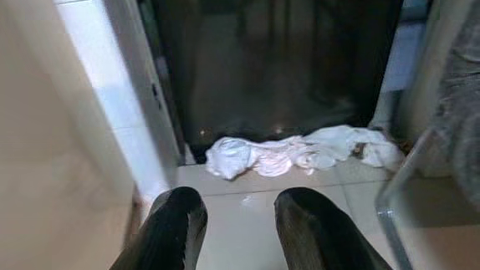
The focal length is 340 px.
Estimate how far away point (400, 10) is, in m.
0.86
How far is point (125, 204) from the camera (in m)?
0.78
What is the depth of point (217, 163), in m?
1.01
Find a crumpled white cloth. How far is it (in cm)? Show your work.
Location: (288, 153)
Edge pixels: (207, 158), (395, 144)
Size in pixels = √((395 − 207)² + (158 − 144)²) = 189 px
Real size ≈ 54.6 cm
Distance from the camera = focal length × real size ÷ size in pixels = 340 × 54.6 ÷ 189 = 98.2 cm
